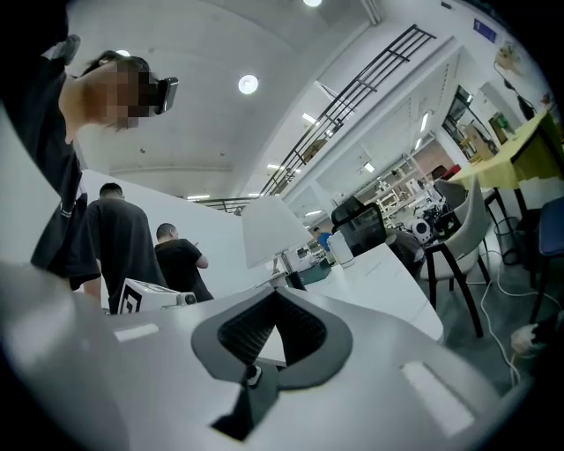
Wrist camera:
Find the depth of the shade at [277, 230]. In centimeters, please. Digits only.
32.4

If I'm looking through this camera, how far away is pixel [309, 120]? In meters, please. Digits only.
3.825

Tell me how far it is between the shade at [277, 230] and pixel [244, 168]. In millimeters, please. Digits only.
5810

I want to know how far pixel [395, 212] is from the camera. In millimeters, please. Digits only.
2341

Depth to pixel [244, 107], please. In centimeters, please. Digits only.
312.7

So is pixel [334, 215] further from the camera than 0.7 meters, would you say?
Yes

